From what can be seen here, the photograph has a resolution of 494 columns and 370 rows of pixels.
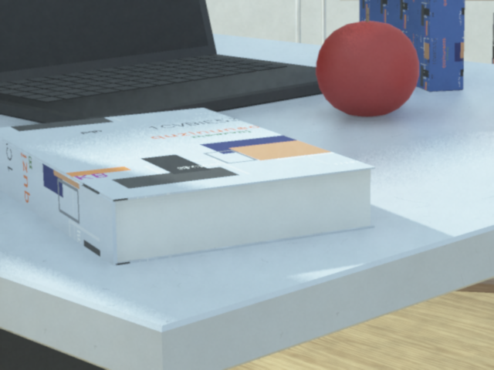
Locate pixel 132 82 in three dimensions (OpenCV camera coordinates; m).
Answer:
(-0.097, -0.086, 1.190)

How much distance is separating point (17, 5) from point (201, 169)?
1.743ft

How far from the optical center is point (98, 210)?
0.70 meters

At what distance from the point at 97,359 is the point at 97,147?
204mm

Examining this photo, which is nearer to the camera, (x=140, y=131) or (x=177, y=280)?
(x=177, y=280)

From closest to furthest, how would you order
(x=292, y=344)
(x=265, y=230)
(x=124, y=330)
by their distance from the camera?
(x=124, y=330)
(x=292, y=344)
(x=265, y=230)

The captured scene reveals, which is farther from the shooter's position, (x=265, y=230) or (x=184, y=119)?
(x=184, y=119)

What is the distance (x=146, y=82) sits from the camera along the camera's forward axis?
1193 mm

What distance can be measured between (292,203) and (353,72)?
0.33 meters

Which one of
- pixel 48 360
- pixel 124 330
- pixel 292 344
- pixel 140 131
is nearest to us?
pixel 124 330

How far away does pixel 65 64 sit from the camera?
4.118ft

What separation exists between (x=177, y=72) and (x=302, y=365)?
1.17m

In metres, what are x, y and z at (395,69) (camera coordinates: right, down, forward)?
(0.111, -0.086, 1.049)

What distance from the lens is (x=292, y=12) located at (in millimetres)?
4637

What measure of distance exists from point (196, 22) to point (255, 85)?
0.21 meters

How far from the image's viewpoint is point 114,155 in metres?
0.79

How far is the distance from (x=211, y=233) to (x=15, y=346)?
92.2cm

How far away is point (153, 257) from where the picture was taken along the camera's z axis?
703 mm

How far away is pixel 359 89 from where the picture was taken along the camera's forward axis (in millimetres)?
1050

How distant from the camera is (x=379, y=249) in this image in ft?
2.34

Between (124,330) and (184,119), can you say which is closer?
(124,330)

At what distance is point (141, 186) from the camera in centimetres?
71.3

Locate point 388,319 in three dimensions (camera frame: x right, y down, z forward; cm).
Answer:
(25.8, 24.5, 256.7)
